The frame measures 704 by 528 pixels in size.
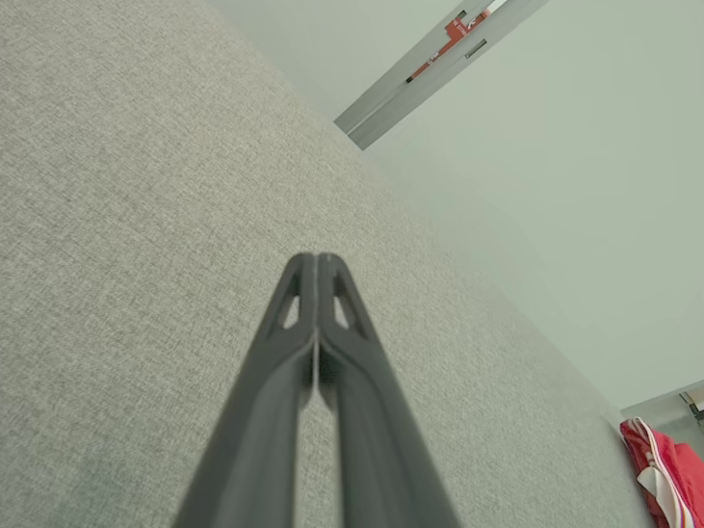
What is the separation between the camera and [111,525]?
0.140 m

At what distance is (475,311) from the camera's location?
421 mm

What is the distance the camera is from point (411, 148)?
0.810 metres

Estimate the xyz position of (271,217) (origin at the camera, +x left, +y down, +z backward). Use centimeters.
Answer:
(4.6, -2.7, -26.7)

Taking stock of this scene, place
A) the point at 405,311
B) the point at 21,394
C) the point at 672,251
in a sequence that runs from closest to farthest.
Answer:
the point at 21,394, the point at 405,311, the point at 672,251

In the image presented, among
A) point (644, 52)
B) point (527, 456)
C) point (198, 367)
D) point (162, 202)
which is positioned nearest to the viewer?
point (198, 367)

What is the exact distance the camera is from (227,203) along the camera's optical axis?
0.244 m

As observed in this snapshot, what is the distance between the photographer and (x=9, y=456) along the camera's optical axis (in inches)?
5.01

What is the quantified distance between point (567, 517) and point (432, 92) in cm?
59.9

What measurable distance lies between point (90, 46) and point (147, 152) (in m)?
0.071

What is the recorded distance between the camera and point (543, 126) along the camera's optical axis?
0.773m

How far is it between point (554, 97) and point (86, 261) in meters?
0.750

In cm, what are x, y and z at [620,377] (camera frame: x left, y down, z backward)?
(-62.8, 26.4, -116.7)

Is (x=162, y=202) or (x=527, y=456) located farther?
(x=527, y=456)

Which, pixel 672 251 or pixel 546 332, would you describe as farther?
pixel 546 332

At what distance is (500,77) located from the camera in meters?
0.725

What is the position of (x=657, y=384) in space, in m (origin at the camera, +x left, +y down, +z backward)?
(-0.718, 0.284, -1.177)

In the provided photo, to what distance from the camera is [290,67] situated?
0.723 metres

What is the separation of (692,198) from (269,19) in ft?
2.514

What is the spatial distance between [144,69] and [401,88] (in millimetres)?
556

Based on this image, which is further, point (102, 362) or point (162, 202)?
point (162, 202)

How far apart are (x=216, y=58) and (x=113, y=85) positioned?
116 millimetres

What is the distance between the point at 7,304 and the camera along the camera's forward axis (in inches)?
5.59
